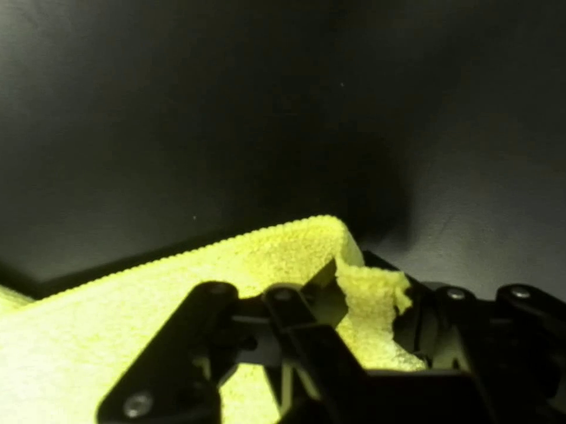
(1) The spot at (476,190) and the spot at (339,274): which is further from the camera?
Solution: the spot at (476,190)
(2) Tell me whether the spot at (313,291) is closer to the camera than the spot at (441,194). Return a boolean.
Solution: true
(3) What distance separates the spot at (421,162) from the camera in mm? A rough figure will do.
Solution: around 168 millimetres
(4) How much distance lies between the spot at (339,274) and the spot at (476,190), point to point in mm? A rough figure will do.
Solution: around 70 millimetres
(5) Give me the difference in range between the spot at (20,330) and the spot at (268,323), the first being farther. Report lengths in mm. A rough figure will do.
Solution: around 57 millimetres
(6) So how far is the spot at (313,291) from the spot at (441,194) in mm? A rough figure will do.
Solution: around 76 millimetres
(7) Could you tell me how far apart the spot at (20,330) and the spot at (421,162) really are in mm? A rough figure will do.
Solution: around 172 millimetres
